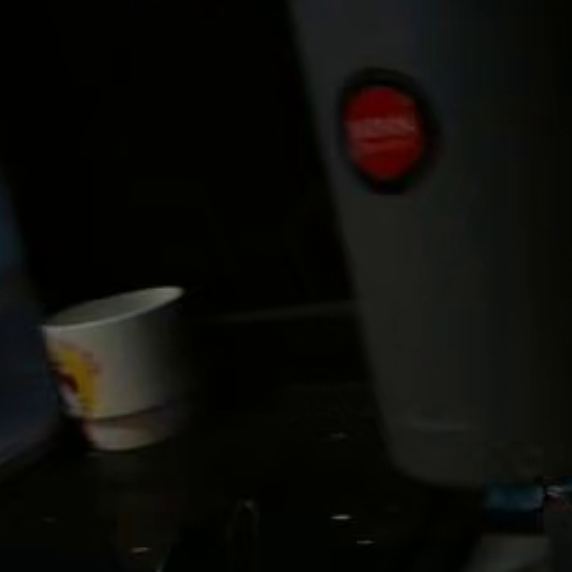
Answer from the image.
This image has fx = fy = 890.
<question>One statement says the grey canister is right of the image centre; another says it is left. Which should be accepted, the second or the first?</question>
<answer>the first</answer>
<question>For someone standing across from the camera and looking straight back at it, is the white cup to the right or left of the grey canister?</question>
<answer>right</answer>
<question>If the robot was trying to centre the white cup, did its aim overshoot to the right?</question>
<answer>yes</answer>
